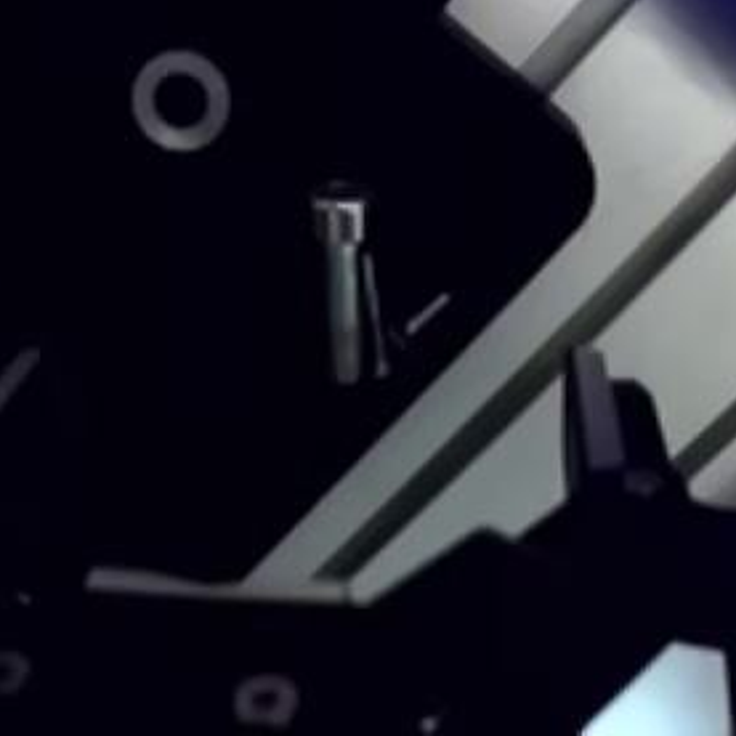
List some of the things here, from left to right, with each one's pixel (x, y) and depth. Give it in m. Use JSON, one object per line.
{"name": "metal washer", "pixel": [171, 65], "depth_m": 0.219}
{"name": "silver bolt", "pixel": [341, 211], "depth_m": 0.224}

